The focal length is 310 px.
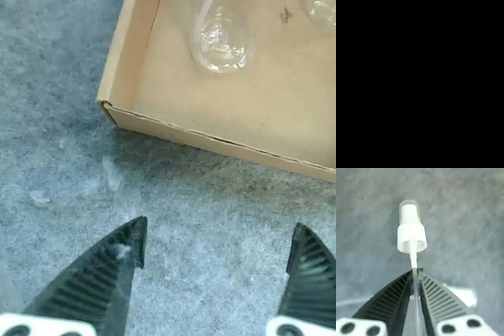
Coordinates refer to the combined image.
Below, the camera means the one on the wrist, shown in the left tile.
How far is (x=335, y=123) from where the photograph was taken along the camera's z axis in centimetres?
17.9

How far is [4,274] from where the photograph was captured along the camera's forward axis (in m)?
0.178

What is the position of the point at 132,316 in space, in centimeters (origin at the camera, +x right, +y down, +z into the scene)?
(-2.0, 8.1, 17.3)

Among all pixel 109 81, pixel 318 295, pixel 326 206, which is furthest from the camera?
pixel 326 206

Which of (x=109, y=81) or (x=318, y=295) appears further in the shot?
(x=109, y=81)

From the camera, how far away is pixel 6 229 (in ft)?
0.593

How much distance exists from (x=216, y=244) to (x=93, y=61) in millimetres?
129

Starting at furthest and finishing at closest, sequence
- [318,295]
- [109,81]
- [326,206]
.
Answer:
[326,206], [109,81], [318,295]

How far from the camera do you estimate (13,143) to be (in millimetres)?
186

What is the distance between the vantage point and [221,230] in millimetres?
176

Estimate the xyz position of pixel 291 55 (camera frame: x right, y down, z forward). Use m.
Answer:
(0.073, -0.066, 0.185)

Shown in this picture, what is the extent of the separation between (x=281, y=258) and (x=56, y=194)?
131 millimetres

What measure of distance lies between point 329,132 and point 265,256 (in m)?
0.079

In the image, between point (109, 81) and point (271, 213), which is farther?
point (271, 213)

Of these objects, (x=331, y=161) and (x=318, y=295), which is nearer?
(x=318, y=295)

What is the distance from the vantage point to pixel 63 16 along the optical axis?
195 mm

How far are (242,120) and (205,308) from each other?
0.107 metres

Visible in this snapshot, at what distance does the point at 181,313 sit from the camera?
17.2cm

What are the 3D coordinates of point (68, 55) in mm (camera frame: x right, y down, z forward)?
(-60, -67, 192)

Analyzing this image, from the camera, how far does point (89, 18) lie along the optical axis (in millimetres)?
194

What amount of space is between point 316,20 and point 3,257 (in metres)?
0.227

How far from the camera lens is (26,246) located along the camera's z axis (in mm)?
179

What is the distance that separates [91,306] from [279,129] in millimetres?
140
